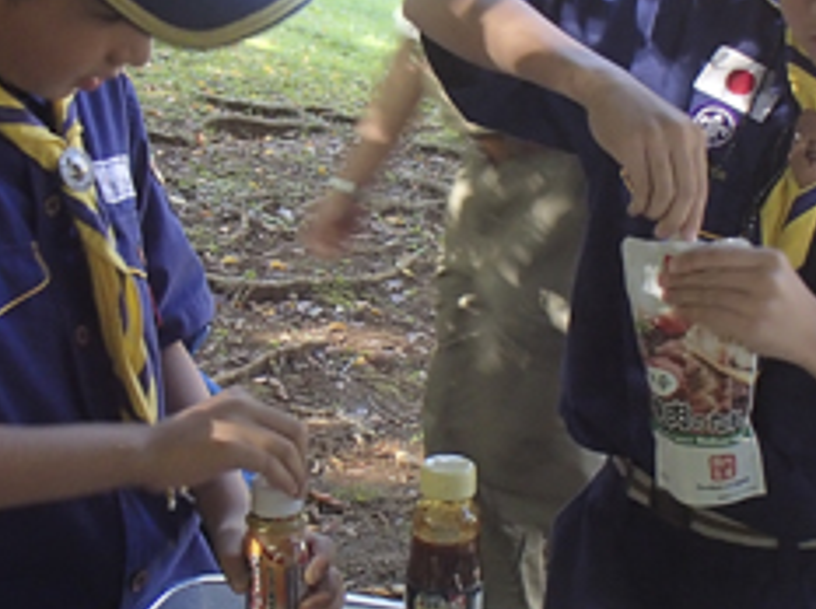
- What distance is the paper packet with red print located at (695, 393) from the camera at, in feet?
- 4.2ft
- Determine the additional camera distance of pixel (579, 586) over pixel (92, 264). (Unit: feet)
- 0.7ft
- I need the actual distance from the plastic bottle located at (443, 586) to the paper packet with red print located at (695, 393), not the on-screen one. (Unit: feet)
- 0.7ft
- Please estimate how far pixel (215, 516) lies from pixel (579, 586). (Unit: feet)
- 1.0ft
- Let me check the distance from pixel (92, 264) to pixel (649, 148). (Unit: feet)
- 1.3ft
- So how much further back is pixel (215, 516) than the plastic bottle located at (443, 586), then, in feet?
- 0.9ft
